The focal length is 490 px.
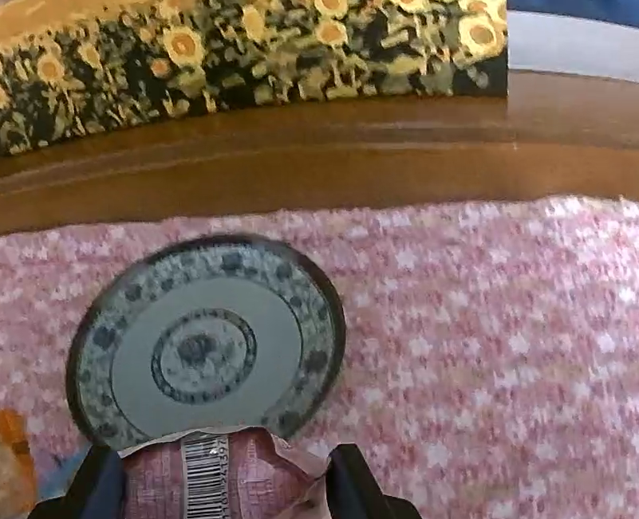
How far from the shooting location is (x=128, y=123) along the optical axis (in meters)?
0.351

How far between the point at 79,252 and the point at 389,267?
24.0 cm

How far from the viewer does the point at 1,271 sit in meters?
0.360

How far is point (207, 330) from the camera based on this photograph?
0.997 ft

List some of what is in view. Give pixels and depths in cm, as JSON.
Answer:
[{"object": "pink floral cloth", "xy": [505, 400], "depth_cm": 24.8}, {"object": "pink barcoded pouch", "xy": [210, 496], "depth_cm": 10.2}, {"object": "desk", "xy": [385, 169], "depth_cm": 31.9}, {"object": "sunflower-field painting", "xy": [194, 1], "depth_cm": 29.0}]

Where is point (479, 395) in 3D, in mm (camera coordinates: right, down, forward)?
(91, 71, 253)

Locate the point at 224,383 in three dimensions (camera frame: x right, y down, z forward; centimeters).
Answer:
(-5.5, 7.3, 27.6)

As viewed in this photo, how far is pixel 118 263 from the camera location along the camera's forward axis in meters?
0.352

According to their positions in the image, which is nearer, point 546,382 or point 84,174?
point 546,382

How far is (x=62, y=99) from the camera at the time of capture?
13.25 inches

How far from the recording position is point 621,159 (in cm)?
28.9

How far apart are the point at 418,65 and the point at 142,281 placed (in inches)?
9.63

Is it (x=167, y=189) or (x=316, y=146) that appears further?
(x=167, y=189)

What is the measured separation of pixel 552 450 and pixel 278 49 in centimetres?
29.3

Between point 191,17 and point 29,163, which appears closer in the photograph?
point 191,17

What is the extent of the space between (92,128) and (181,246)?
0.128 meters

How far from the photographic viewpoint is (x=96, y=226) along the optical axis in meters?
0.357

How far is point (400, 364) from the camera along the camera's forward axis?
0.272 metres
